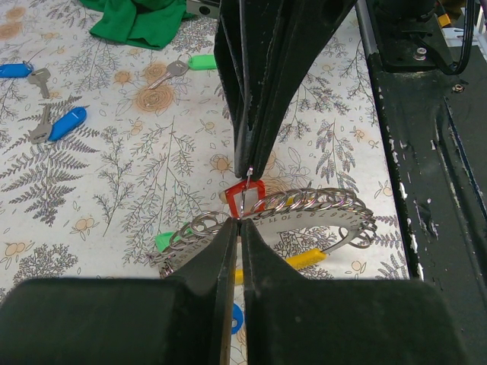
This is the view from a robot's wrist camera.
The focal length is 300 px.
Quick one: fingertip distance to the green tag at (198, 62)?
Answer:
0.253 m
